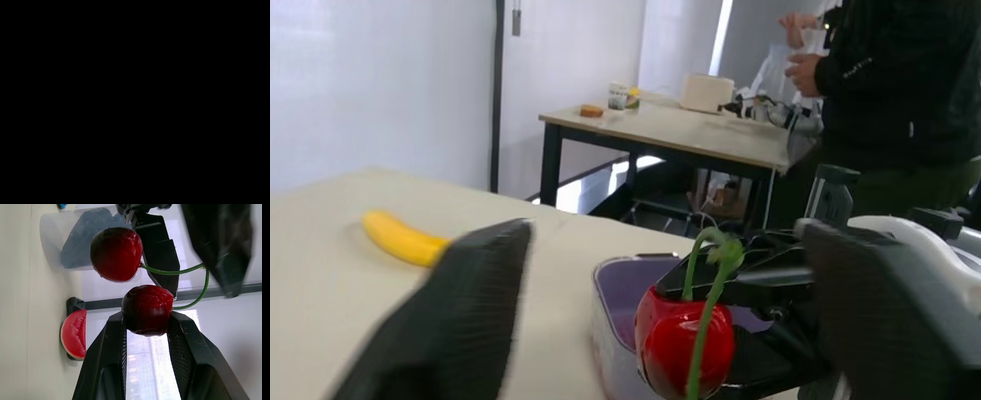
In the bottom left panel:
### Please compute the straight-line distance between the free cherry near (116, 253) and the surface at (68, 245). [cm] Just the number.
35.9

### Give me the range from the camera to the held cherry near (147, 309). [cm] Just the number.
8.4

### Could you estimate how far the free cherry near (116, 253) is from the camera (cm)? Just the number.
9.0

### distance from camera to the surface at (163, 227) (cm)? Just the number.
12.7

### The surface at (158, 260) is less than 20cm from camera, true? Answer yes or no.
Yes.

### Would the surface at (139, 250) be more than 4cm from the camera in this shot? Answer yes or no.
Yes.

